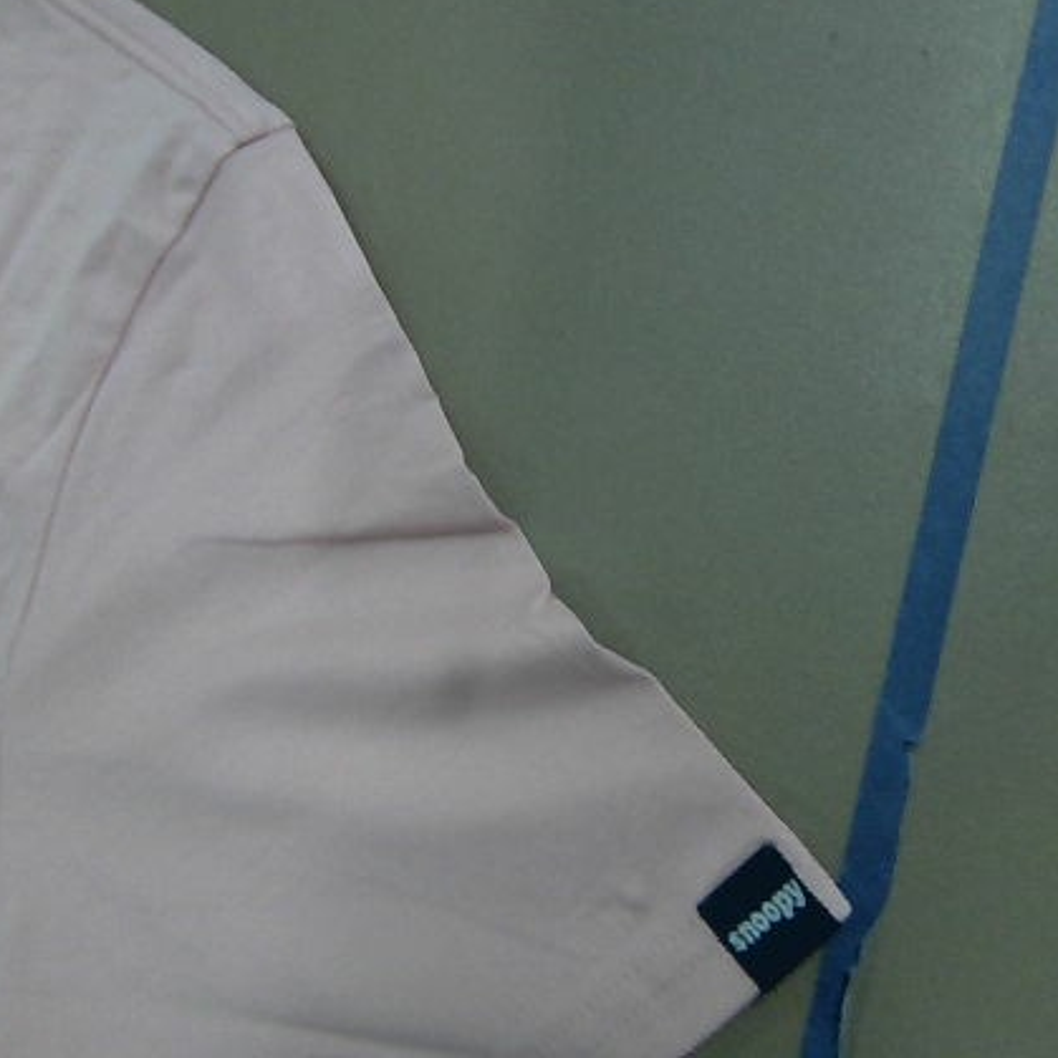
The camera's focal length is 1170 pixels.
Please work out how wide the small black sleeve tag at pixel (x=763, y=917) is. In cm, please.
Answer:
1.9 centimetres
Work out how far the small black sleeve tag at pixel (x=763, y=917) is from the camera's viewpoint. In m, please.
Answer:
0.230 metres
